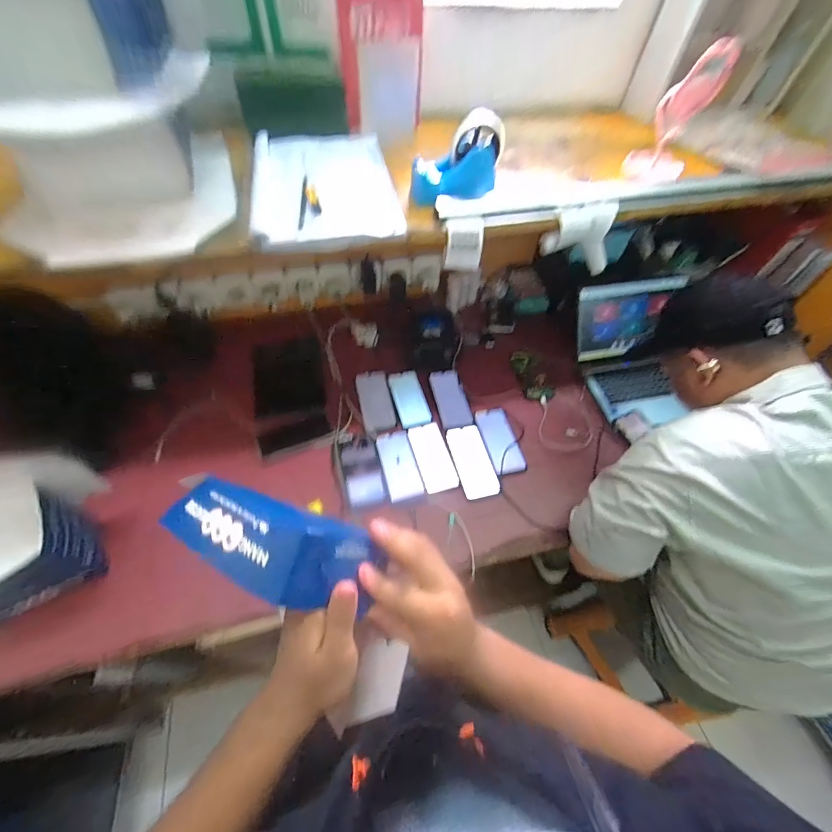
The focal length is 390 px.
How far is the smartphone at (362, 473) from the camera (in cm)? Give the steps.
Edge pixels: (352, 439), (368, 507)
Real span across the view ~ 14.7 cm
Apparent span = sqrt((368 - 352)**2 + (507 - 439)**2) = 70 px
Distance from the camera = focal length * real span / apparent span = 390 * 14.7 / 70 = 81.9 cm
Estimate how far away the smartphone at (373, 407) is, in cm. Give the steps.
Edge pixels: (367, 372), (383, 432)
Real span across the view ~ 14.7 cm
Apparent span = sqrt((383 - 367)**2 + (432 - 372)**2) = 62 px
Distance from the camera = focal length * real span / apparent span = 390 * 14.7 / 62 = 92.5 cm
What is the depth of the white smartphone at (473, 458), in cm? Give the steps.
Edge pixels: (461, 427), (485, 498)
Real span across the view ~ 16.4 cm
Apparent span = sqrt((485 - 461)**2 + (498 - 427)**2) = 75 px
Distance from the camera = focal length * real span / apparent span = 390 * 16.4 / 75 = 85.3 cm
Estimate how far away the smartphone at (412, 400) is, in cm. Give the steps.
Edge pixels: (401, 373), (418, 426)
Real span across the view ~ 13.6 cm
Apparent span = sqrt((418 - 401)**2 + (426 - 373)**2) = 56 px
Distance from the camera = focal length * real span / apparent span = 390 * 13.6 / 56 = 94.7 cm
